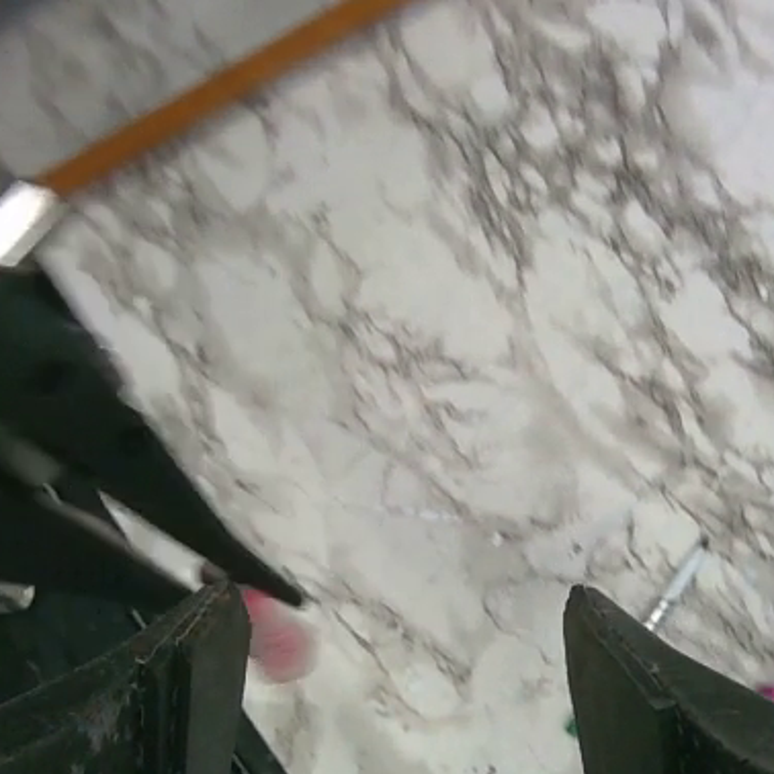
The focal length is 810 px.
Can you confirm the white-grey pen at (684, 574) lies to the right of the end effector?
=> yes
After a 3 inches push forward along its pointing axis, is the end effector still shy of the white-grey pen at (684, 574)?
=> yes
